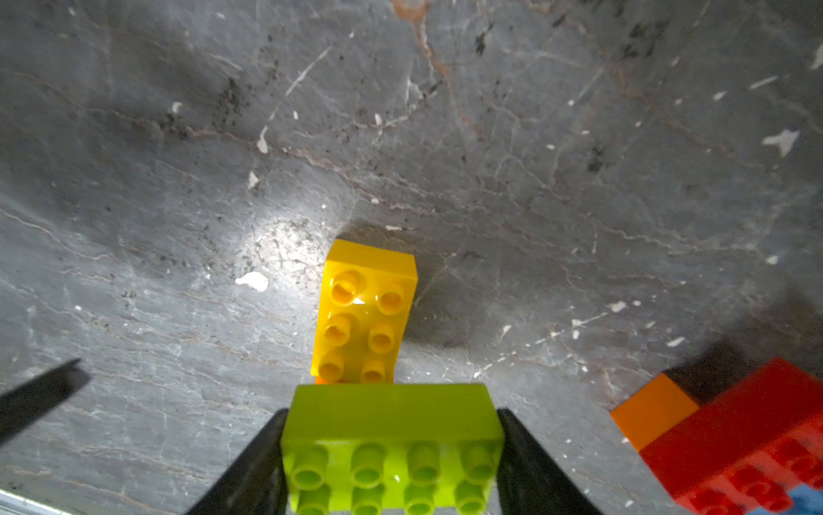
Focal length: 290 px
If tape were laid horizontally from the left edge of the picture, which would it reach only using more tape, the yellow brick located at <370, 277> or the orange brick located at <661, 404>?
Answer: the orange brick
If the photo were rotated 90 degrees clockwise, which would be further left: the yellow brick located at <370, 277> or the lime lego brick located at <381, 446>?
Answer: the lime lego brick
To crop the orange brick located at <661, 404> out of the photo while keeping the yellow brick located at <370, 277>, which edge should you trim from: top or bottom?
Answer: bottom
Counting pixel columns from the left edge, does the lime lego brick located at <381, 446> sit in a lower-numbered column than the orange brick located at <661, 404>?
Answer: yes
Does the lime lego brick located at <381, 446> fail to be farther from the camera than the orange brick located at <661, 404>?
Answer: yes
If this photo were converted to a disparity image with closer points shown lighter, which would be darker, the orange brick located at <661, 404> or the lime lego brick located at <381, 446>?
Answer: the orange brick
